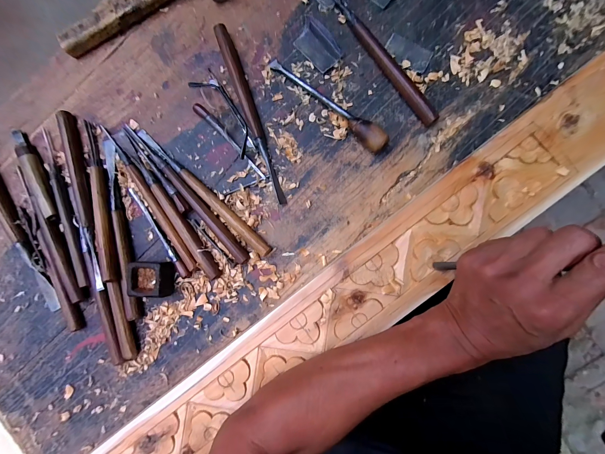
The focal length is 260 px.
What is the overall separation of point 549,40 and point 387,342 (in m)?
0.413

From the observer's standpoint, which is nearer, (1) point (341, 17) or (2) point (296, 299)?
(2) point (296, 299)

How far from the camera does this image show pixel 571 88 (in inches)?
11.45

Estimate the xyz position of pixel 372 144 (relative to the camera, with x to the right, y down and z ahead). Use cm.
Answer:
(8.5, -10.0, 31.6)

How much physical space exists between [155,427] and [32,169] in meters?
0.389

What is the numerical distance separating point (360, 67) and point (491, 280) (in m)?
0.297

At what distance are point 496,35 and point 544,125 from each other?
138 millimetres

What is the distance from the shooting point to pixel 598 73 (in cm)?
28.9

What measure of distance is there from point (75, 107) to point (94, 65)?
6.8 centimetres

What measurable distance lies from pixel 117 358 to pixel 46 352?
5.02 inches

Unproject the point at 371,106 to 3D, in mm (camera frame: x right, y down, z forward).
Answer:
(90, -158, 342)

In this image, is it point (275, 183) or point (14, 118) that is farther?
point (14, 118)

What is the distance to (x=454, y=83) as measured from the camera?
1.089 ft

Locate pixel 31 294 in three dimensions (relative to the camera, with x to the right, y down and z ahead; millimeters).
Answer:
(-395, 98, 382)

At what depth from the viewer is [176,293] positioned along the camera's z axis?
360 mm

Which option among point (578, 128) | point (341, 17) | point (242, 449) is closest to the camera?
point (242, 449)

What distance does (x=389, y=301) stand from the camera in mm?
304

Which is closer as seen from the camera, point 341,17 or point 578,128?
point 578,128

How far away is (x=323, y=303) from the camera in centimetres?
30.7

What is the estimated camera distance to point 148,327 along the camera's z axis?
1.179ft

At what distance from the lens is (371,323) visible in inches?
11.95

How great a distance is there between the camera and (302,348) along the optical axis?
30.9 centimetres

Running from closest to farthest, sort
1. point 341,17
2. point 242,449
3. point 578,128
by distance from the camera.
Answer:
point 242,449
point 578,128
point 341,17
